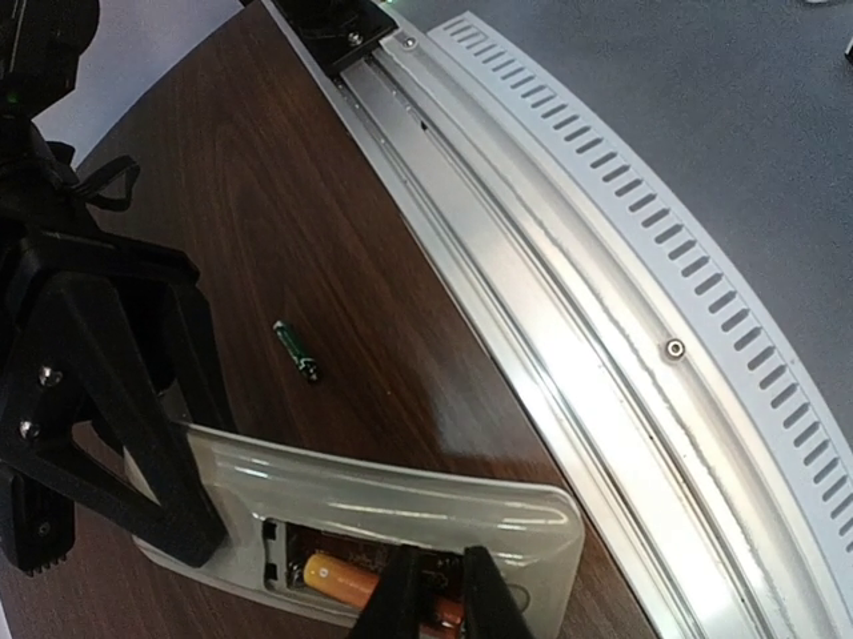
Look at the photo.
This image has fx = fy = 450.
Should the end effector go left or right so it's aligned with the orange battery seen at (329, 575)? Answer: Easy: left.
